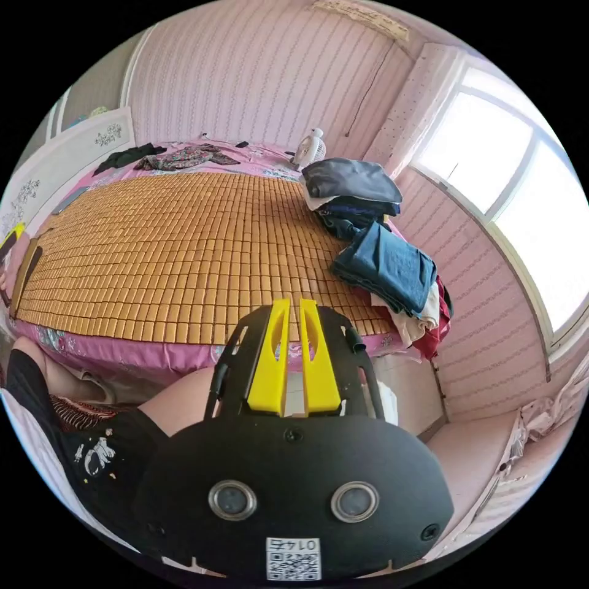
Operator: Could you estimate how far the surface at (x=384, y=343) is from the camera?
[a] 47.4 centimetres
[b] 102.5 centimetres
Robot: [a]
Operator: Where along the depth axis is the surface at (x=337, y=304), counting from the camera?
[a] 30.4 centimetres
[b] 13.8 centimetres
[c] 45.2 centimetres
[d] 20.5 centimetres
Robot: [c]
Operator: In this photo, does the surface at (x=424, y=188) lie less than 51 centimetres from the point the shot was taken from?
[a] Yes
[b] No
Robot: [b]
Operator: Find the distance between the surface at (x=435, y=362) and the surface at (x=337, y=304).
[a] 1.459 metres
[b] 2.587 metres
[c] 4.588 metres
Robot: [a]
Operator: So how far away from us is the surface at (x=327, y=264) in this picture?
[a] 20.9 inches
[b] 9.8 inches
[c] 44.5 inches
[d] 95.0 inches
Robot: [a]
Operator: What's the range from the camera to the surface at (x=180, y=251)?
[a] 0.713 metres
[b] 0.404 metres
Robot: [b]
